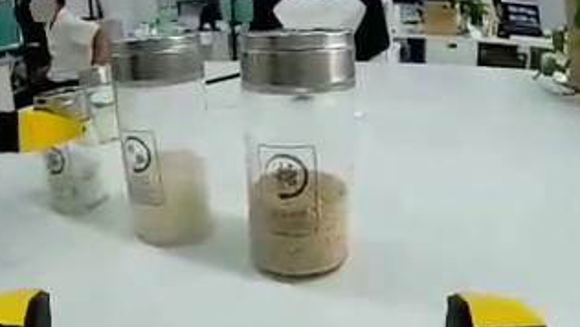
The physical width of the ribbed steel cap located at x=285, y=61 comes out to 26 millimetres.
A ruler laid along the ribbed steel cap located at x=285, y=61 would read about 48 millimetres.
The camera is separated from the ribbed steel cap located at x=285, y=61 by 157 millimetres.
